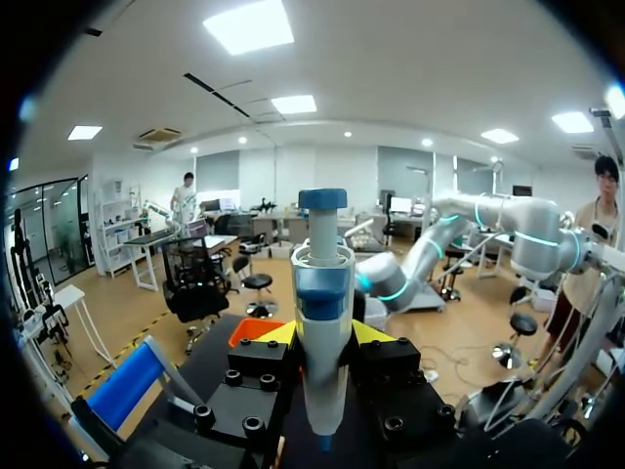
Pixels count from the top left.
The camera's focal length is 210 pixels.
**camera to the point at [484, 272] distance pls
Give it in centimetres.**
300 centimetres.

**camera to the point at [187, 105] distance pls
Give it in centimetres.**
190 centimetres.

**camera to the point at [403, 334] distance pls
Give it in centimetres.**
176 centimetres.

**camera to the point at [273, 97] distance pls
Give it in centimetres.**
228 centimetres.

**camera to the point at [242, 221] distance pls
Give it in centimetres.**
474 centimetres.

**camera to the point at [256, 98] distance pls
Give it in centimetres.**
223 centimetres.

